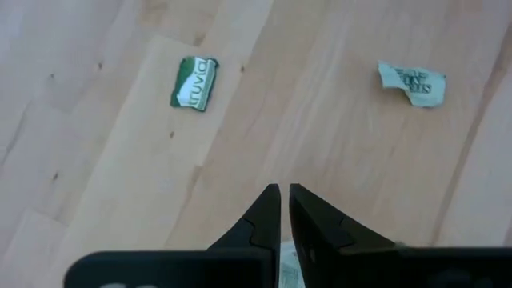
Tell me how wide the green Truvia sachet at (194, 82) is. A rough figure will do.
3 cm
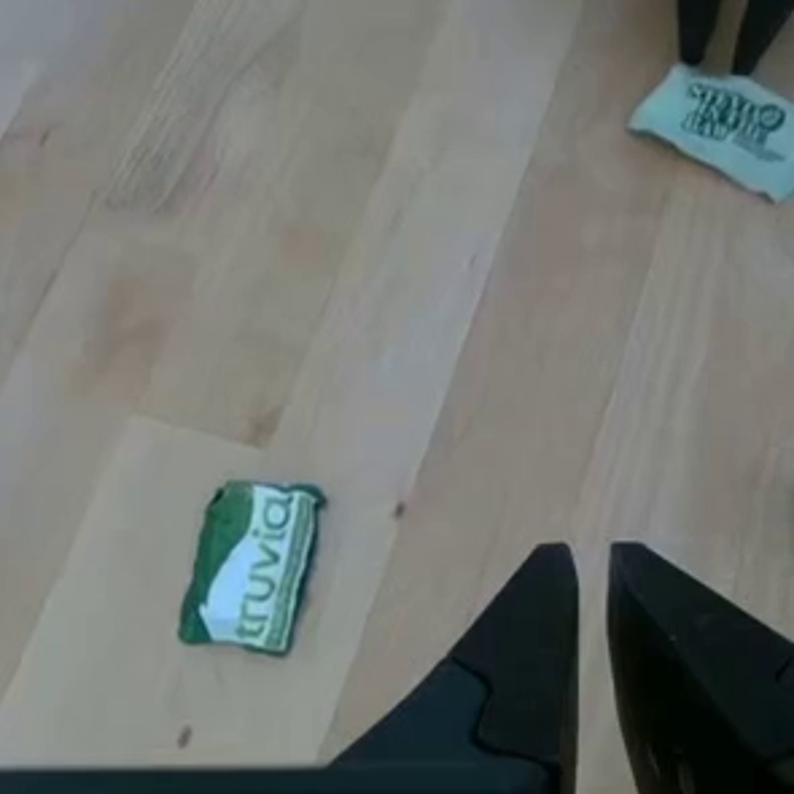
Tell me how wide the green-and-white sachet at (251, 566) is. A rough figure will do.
3 cm
